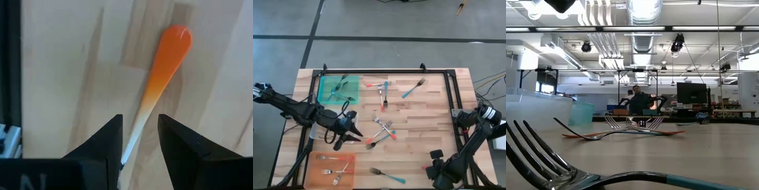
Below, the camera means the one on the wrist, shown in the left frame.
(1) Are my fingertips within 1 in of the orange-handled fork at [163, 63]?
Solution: no
